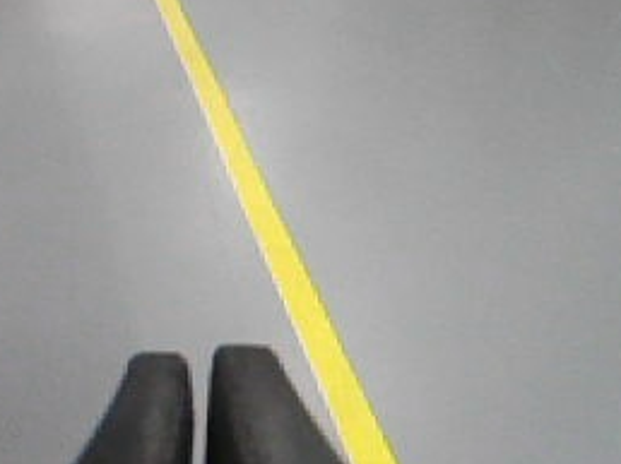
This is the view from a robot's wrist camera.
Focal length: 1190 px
**How far is the spot at pixel (379, 198) from where the picture was taken? Report lengths in metres. Answer in JSON.**
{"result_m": 2.04}

**From where the camera stands, is the spot at pixel (549, 294) or the spot at pixel (420, 167) closer? Answer in JSON.**
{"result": "spot at pixel (549, 294)"}

**The spot at pixel (333, 320) closer than the spot at pixel (393, 462)? Answer in JSON.**
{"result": false}

**Say the depth of the spot at pixel (34, 15). Report lengths in metres. Answer in JSON.**
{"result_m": 2.74}

**Using depth, how far is the spot at pixel (379, 198) from the spot at pixel (333, 320)? Report lengths in metres. Answer in JSON.**
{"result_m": 0.39}

**Report the point-to-point distance between the spot at pixel (362, 191) and the spot at pixel (420, 167). Report lengths in metres. Answer in JSON.**
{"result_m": 0.15}

**Estimate how far from the lens the spot at pixel (362, 191) is. Report lengths in metres. Answer in JSON.**
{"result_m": 2.06}

